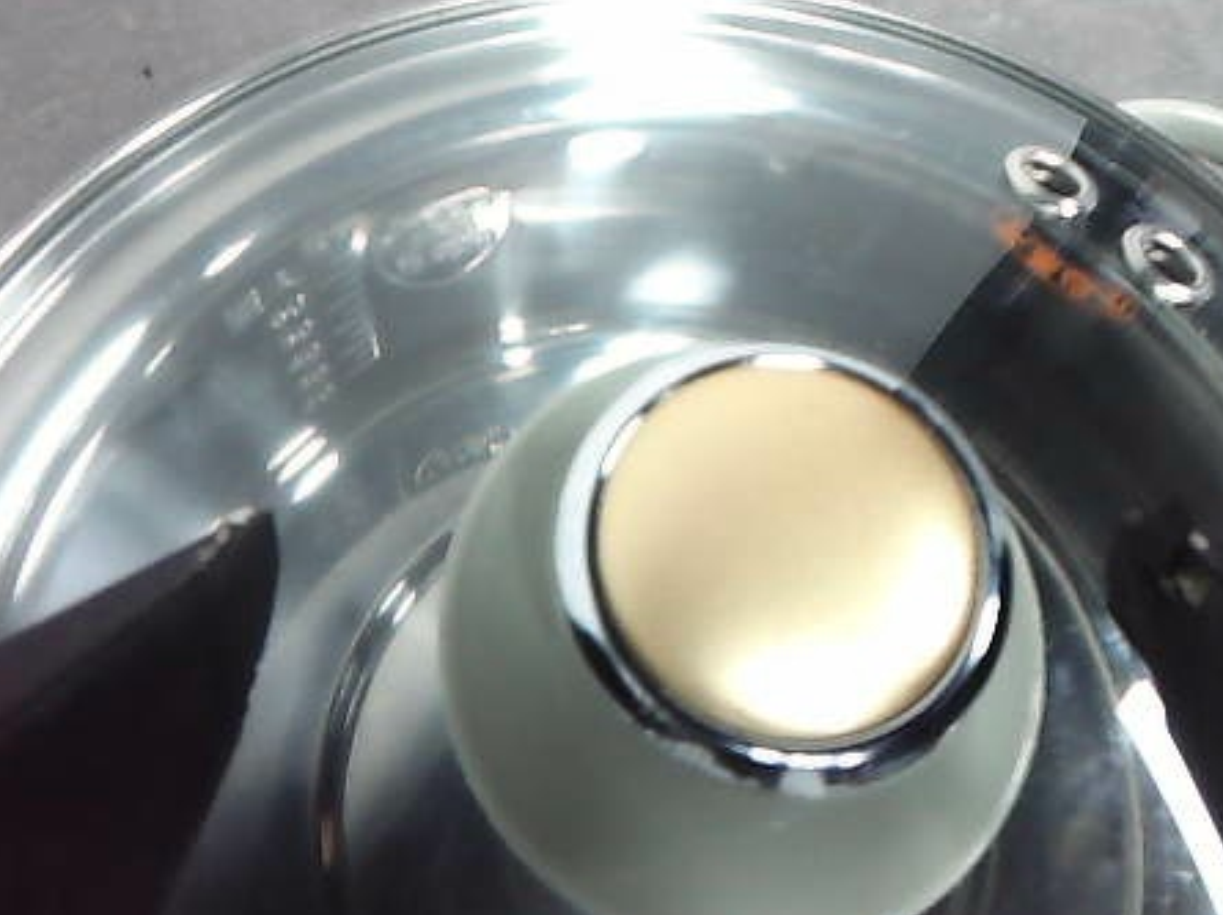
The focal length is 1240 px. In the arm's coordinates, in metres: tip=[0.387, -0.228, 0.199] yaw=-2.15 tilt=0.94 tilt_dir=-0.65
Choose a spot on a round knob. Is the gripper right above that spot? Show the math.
Round knob: at (754, 663)
Going straight down, the gripper lands at: (701, 547)
Offset right in the picture ≈ 0.005 m
Offset up in the picture ≈ -0.013 m
Picture right, in the arm's axes = (cos(yaw), sin(yaw)) = (cos(-2.15), sin(-2.15)) = (-0.547, -0.837)
Picture up, in the arm's axes = (-sin(yaw), cos(yaw)) = (0.837, -0.547)
Move = offset right × picture right + offset up × picture up = 0.005 × (-0.547, -0.837) + (-0.013) × (0.837, -0.547) = (-0.014, 0.003) m
Target = tip + move = (0.387, -0.228) + (-0.014, 0.003) = (0.373, -0.225) m
Distance to move = √((-0.014)² + 0.003²) = 0.014 m
Lined up (within 0.02 m)? 0.014 < 0.02, so yes
